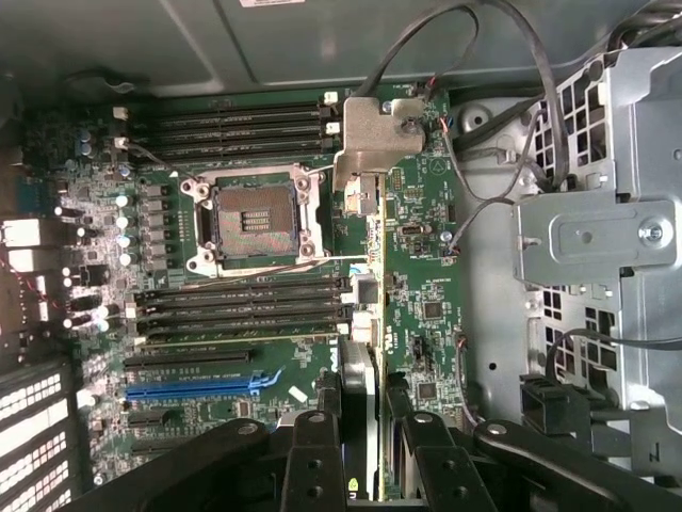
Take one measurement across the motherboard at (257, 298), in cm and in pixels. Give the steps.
True size ≈ 29.3 cm
Edges: (40, 312), (458, 287)
Apparent size = sqrt((458 - 40)^2 + (312 - 287)^2) = 419 px
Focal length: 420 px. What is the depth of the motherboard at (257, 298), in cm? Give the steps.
Depth = focal length * true size / apparent size = 420 * 29.3 / 419 = 29.4 cm
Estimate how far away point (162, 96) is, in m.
0.296
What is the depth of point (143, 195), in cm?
29.8
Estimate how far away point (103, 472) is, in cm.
30.5
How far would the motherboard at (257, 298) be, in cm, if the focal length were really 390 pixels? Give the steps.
Depth = focal length * true size / apparent size = 390 * 29.3 / 419 = 27.3 cm
